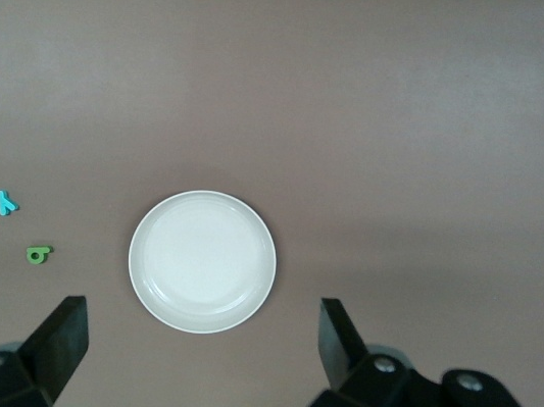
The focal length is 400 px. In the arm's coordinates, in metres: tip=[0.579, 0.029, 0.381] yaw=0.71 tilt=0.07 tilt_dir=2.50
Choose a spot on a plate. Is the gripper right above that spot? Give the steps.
Plate: pixel (202, 253)
Going straight down, the gripper lands at: (226, 194)
Gap right in the image ≈ -0.035 m
Gap up in the image ≈ -0.083 m
Image right, in the arm's axes = (cos(yaw), sin(yaw)) = (cos(0.71), sin(0.71)) = (0.758, 0.652)
Image up, in the arm's axes = (-sin(yaw), cos(yaw)) = (-0.652, 0.758)
Move = gap right × image right + gap up × image up = -0.035 × (0.758, 0.652) + (-0.083) × (-0.652, 0.758) = (0.028, -0.086) m
New position = tip + move = (0.579, 0.029) + (0.028, -0.086) = (0.607, -0.057) m
Distance to move = √(0.028² + (-0.086)²) = 0.090 m
Lined up (within 0.02 m)? 0.090 ≥ 0.02, so no
